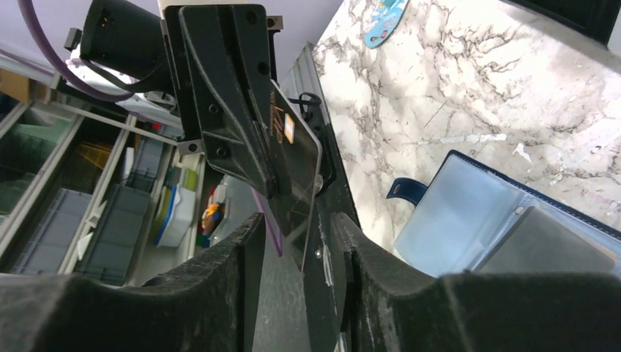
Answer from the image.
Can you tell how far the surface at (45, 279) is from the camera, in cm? 3.3 centimeters
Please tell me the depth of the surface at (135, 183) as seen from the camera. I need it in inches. 87.9 inches
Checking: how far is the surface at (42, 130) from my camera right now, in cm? 219.5 centimeters
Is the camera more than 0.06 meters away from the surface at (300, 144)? yep
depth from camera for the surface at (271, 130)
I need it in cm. 15.8 centimeters
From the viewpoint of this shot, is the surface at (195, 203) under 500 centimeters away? yep
